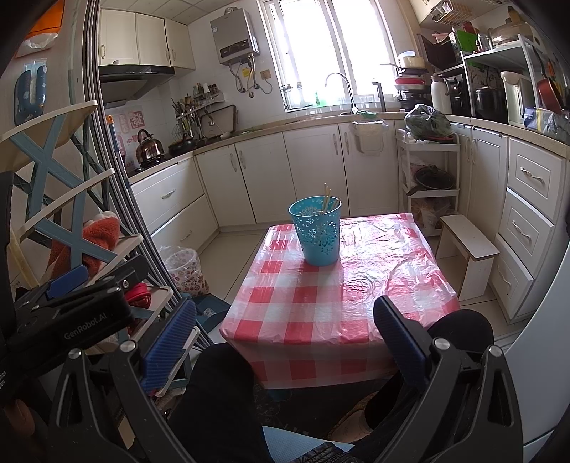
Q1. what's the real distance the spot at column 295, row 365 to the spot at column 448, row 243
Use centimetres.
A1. Roughly 107 centimeters

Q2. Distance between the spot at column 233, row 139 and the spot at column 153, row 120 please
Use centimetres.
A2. Roughly 104 centimeters

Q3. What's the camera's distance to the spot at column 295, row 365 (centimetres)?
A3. Roughly 41 centimeters

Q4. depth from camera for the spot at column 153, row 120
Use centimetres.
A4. Roughly 163 centimeters

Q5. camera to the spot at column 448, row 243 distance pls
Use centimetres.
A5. Roughly 97 centimeters

